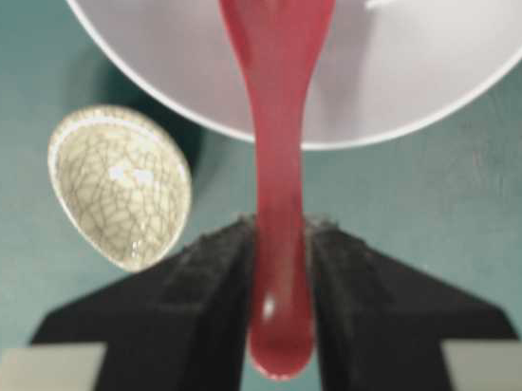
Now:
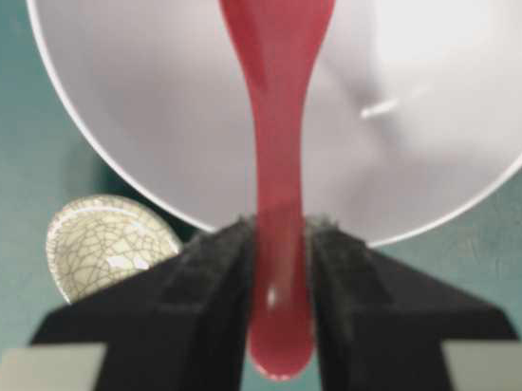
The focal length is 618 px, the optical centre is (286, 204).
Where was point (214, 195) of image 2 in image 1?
[216, 91]
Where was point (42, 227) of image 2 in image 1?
[43, 147]
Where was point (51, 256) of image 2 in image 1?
[54, 171]
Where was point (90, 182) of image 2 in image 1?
[91, 98]
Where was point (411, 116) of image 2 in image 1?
[416, 13]
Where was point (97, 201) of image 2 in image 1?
[98, 111]
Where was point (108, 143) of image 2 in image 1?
[109, 31]
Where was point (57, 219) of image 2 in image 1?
[59, 132]
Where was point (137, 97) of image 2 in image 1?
out of view
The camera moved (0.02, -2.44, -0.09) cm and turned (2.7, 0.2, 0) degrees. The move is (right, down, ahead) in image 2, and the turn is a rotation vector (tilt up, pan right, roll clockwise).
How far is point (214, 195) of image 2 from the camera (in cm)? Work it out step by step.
In image 1: (216, 91)
Lens distortion: small
Without the rotation = (216, 91) rotated by (-2.7, -0.2, 0) degrees = (214, 121)
Disparity in y = 121 - 195 = -74 px
Pixels from centre = 121 - 204 = -83 px
Depth = (focal length × move down - pixels from centre × move ahead) / disparity = (618 × (-2.44) - (-83) × (-0.09)) / (-74) = (-1507.92 - 7.47) / (-74) = -1515.39 / (-74) = 20.5 cm
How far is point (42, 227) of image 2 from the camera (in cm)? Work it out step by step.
In image 1: (43, 147)
Lens distortion: small
Without the rotation = (43, 147) rotated by (-2.7, -0.2, 0) degrees = (41, 176)
Disparity in y = 176 - 227 = -51 px
Pixels from centre = 176 - 204 = -28 px
Depth = (focal length × move down - pixels from centre × move ahead) / disparity = (618 × (-2.44) - (-28) × (-0.09)) / (-51) = (-1507.92 - 2.52) / (-51) = -1510.44 / (-51) = 29.6 cm
